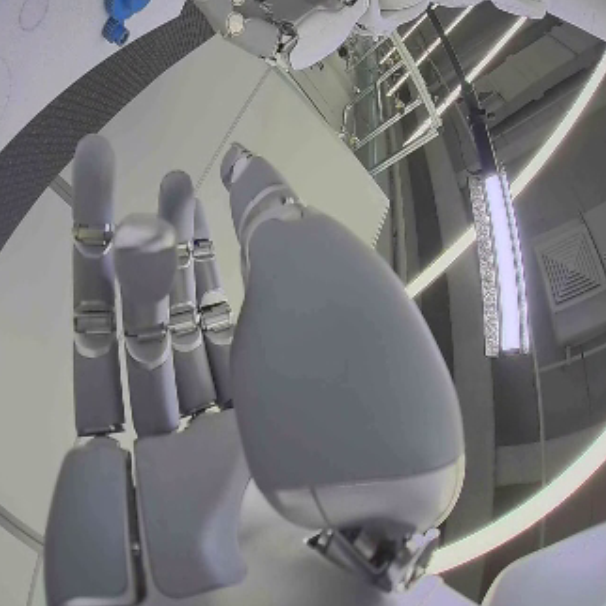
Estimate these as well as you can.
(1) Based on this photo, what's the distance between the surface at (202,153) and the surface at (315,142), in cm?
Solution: 50.8 centimetres
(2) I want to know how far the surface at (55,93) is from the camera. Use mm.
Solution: 116 millimetres
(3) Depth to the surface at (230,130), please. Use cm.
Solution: 89.0 centimetres
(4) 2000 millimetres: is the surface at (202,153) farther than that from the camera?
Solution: Nope
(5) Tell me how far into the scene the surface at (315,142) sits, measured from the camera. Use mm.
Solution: 1050 millimetres
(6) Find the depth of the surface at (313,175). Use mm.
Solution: 1071 millimetres
